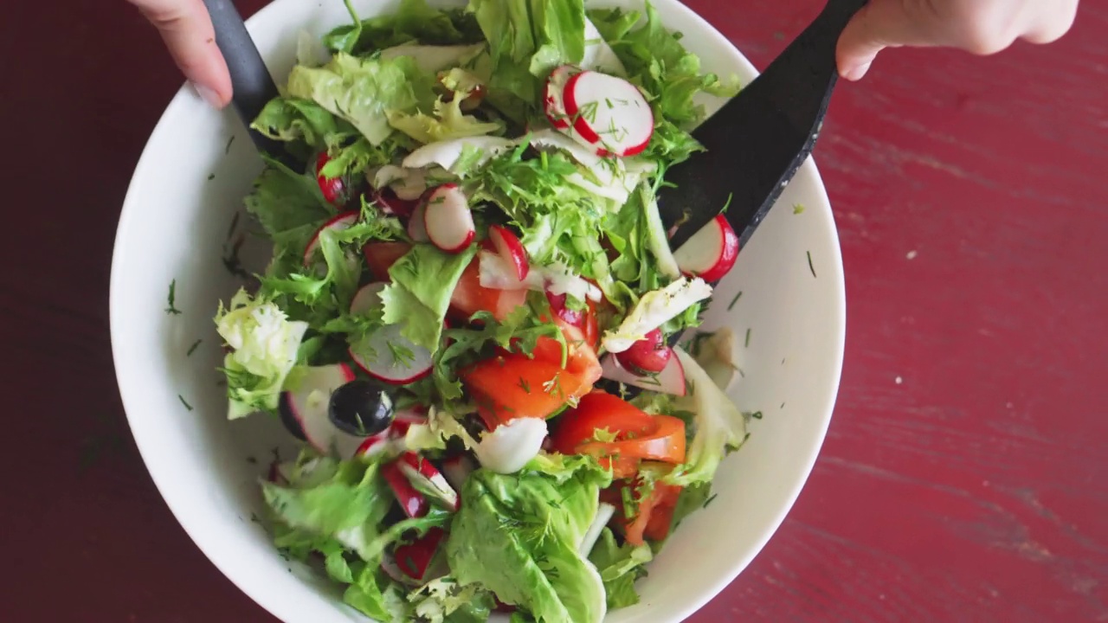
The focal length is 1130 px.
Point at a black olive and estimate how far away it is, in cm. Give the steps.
Pixel: (360, 408)
Edges: (328, 405), (391, 411)
Size in pixels = sqrt((391 - 328)^2 + (411 - 405)^2) = 63 px
True size ≈ 2.1 cm
Distance = focal length * true size / size in pixels = 1130 * 2.1 / 63 = 37.7 cm
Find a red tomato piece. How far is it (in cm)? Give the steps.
Pixel: (645, 444)
Edges: (576, 452), (684, 438)
Size in pixels = sqrt((684 - 576)^2 + (452 - 438)^2) = 109 px
True size ≈ 3.9 cm
Distance = focal length * true size / size in pixels = 1130 * 3.9 / 109 = 40.4 cm
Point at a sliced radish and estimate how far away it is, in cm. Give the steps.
Pixel: (387, 346)
Edges: (355, 295), (410, 382)
Size in pixels = sqrt((410 - 355)^2 + (382 - 295)^2) = 103 px
True size ≈ 3.7 cm
Distance = focal length * true size / size in pixels = 1130 * 3.7 / 103 = 40.6 cm
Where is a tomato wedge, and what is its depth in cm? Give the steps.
Pixel: (532, 381)
Edges: (473, 398), (597, 359)
Size in pixels = sqrt((597 - 473)^2 + (398 - 359)^2) = 130 px
True size ≈ 4.5 cm
Distance = focal length * true size / size in pixels = 1130 * 4.5 / 130 = 39.1 cm
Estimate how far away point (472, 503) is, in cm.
39.3
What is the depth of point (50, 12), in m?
0.443
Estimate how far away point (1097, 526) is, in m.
0.471
